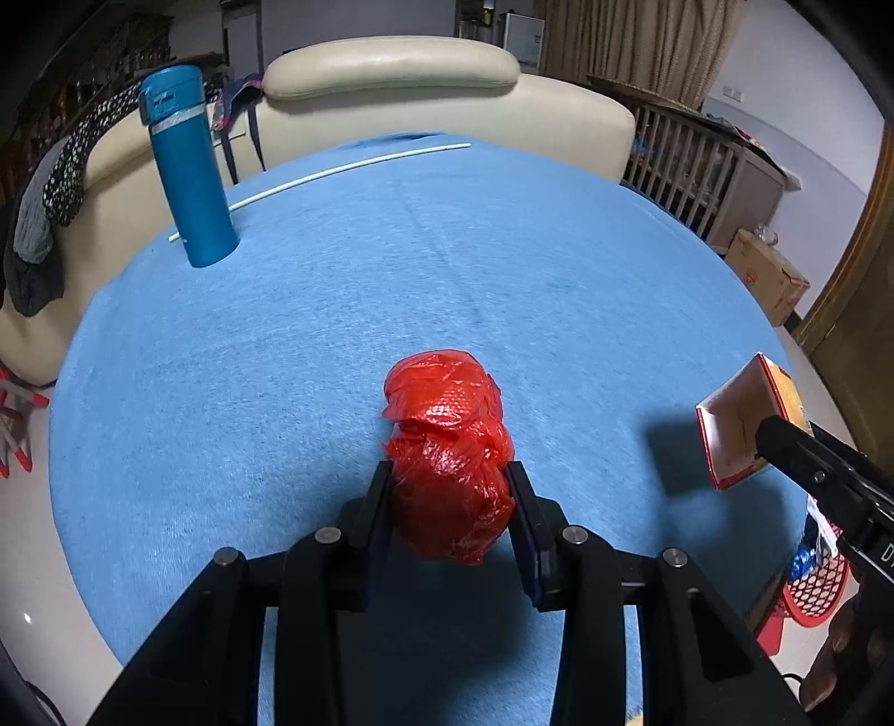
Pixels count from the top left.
gripper aperture needed for the crumpled red plastic bag @ x=450, y=458? [centimetres]
4.2
Work out whether the thin white rod @ x=336, y=171 or the crumpled red plastic bag @ x=450, y=458 is the more distant one.
thin white rod
Distance from camera: which is greater, the blue tablecloth @ x=336, y=313 or the cream sofa @ x=425, y=95?
cream sofa
What's the depth to the tall blue flask @ x=190, y=168? [centimetres]
20.8
